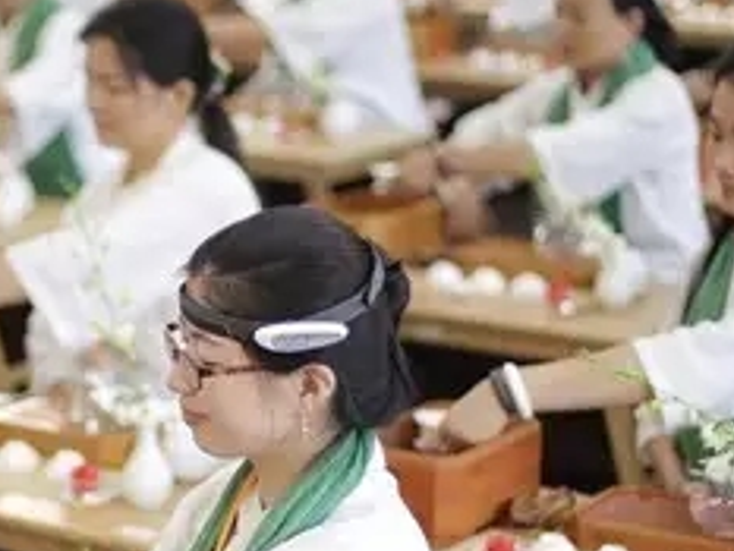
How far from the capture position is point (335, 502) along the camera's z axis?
2775 mm

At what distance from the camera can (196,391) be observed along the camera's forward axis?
9.18 ft

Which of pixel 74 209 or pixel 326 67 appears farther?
pixel 326 67

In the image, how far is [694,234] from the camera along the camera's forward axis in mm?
6261

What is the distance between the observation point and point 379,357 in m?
2.80

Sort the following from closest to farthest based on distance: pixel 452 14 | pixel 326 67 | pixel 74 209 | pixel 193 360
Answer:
pixel 193 360 < pixel 74 209 < pixel 326 67 < pixel 452 14

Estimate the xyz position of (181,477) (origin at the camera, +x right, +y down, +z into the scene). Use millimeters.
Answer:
(-289, 314, 4404)

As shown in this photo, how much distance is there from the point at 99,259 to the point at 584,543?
126cm

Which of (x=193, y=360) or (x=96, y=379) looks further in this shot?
(x=96, y=379)

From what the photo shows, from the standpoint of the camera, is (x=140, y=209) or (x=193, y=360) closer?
(x=193, y=360)

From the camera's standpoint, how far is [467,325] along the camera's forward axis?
17.6ft

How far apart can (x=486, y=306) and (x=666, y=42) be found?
104 cm

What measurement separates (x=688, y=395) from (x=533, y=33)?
5170mm

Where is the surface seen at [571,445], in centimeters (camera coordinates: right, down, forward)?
(42, 35, 590)

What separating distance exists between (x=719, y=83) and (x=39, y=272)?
143cm

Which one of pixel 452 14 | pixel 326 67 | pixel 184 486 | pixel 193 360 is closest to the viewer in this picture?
pixel 193 360

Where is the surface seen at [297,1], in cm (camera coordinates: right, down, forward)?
(-19, -76, 795)

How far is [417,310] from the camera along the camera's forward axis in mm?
5448

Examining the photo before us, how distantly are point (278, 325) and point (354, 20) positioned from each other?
5.17 m

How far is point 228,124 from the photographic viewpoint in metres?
5.17

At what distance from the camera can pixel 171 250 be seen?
4997 mm

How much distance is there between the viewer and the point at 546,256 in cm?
562

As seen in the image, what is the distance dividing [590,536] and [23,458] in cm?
96
